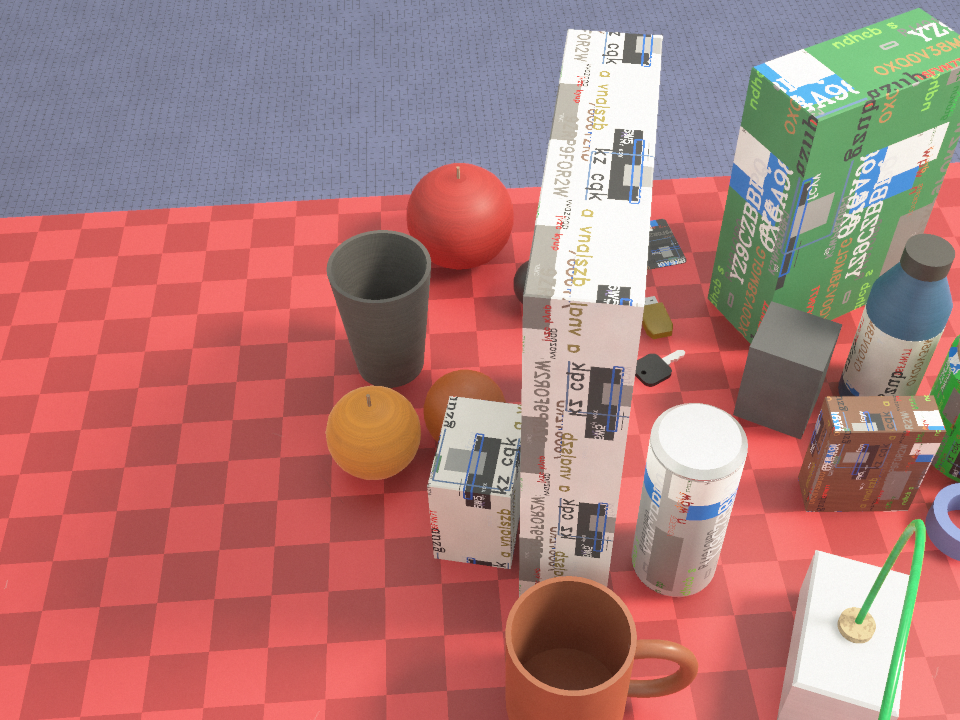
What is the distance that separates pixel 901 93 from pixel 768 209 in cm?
10.9

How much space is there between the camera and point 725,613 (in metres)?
0.687

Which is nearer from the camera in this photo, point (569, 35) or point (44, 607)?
point (569, 35)

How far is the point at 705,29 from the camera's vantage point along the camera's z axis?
2.518 m

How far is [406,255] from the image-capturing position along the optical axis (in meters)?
0.781

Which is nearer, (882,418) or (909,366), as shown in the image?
(882,418)

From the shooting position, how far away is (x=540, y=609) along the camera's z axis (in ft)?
2.056

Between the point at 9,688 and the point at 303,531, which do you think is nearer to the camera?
the point at 9,688

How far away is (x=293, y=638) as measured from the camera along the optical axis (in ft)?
2.237

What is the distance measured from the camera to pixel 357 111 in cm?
234.2

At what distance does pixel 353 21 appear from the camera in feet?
8.425

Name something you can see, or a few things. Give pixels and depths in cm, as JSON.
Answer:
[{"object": "key", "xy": [656, 367], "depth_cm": 81.4}, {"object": "mug", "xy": [581, 654], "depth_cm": 66.7}]

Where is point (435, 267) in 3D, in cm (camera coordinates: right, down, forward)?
(-3.6, -7.4, 89.3)

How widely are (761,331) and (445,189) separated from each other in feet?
0.849

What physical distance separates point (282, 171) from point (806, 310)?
5.161 feet

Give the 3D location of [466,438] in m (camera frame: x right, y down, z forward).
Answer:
(-0.008, 0.048, 0.677)

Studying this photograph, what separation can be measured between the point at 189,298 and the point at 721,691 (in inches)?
19.48

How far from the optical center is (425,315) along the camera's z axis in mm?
775
